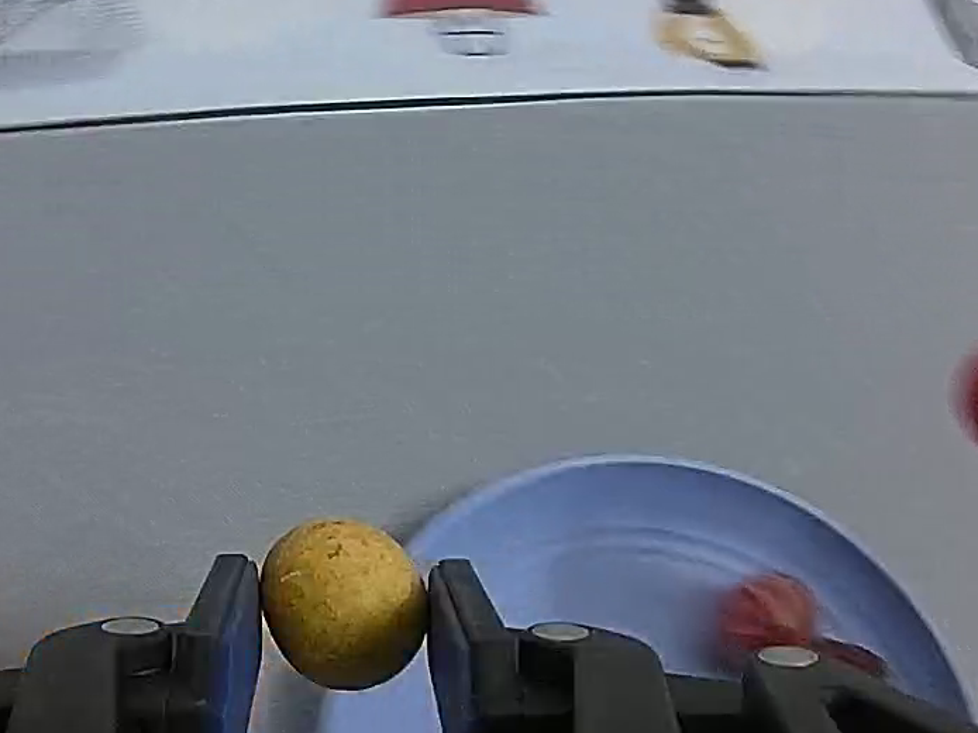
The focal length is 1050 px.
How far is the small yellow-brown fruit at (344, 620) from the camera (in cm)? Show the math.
True size ≈ 2.5 cm
Endpoints: (344, 519), (344, 690)
Size in pixels = 690 - 519 = 171 px
Distance = focal length × true size / size in pixels = 1050 × 2.5 / 171 = 15.4 cm
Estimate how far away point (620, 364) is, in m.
0.371
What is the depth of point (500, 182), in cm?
42.5
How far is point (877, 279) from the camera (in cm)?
42.7
